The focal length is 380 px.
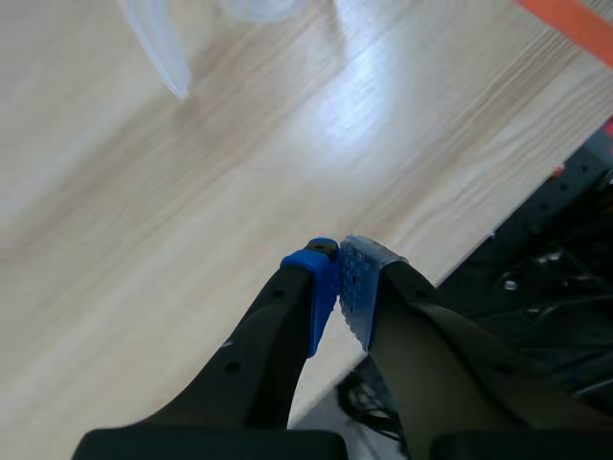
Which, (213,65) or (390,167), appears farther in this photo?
(213,65)

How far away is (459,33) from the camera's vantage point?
8.37 inches

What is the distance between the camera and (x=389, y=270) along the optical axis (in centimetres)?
10.2

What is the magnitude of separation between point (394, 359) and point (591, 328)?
1.218 feet

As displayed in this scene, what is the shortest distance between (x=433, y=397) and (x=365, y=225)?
12.6 cm

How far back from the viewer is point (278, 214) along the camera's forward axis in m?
0.208

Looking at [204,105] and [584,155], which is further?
[584,155]

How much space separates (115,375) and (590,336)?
16.27 inches

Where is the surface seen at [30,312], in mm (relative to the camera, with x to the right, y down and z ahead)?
(-165, 44, 220)

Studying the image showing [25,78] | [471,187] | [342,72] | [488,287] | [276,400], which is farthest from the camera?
[488,287]

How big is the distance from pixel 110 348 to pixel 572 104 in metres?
0.282

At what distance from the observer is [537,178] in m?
0.191

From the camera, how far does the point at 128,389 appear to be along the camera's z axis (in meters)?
0.202

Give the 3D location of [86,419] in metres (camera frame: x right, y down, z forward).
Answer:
(-0.121, 0.099, 0.202)

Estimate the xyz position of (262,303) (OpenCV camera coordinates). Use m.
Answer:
(-0.011, 0.016, 0.091)

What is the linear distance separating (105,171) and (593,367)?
409mm

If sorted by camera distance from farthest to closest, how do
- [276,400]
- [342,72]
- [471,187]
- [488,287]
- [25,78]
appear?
[488,287], [25,78], [342,72], [471,187], [276,400]

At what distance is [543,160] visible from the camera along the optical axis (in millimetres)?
192

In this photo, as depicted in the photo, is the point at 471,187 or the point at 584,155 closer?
the point at 471,187

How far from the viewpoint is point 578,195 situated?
1.273ft

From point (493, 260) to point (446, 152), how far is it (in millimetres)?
231

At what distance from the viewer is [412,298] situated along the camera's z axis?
0.298ft

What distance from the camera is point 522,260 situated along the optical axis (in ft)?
1.232
